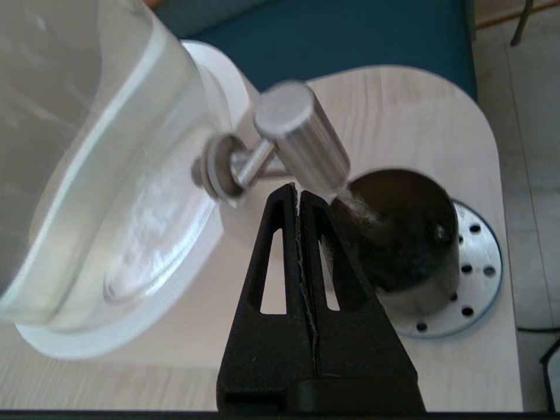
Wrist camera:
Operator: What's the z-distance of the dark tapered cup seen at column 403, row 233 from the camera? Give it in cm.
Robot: 22.0 centimeters
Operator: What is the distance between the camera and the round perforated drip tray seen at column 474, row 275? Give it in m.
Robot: 0.289 meters
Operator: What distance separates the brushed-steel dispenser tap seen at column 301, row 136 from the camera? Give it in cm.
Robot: 14.2 centimeters
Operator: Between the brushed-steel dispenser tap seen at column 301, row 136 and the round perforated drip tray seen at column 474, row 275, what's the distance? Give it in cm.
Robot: 21.5 centimeters
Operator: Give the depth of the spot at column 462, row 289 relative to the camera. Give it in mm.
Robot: 290 millimeters
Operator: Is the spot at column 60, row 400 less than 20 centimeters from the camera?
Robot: Nope
